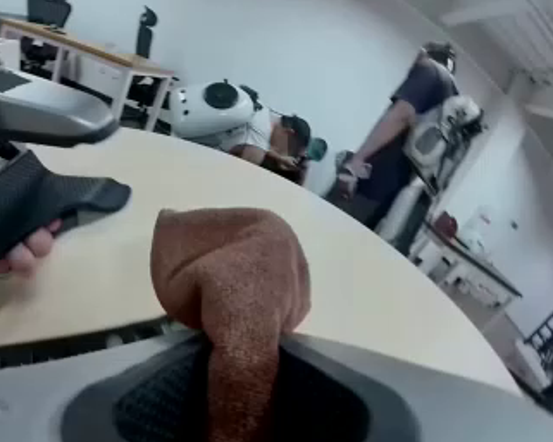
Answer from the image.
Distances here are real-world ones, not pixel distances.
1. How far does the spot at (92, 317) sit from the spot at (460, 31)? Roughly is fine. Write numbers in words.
Four hundred ten centimetres
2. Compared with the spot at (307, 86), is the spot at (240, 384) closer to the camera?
Yes
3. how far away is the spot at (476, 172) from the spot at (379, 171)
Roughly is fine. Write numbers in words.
Three hundred seven centimetres
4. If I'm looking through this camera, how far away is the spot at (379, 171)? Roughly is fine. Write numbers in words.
One hundred four centimetres
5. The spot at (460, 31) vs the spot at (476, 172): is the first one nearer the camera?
Yes
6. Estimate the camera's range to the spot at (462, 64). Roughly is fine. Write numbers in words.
Two hundred sixty-three centimetres
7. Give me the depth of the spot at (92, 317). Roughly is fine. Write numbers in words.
Fifteen centimetres
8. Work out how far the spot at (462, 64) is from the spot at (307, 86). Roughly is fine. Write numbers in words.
Two hundred seven centimetres
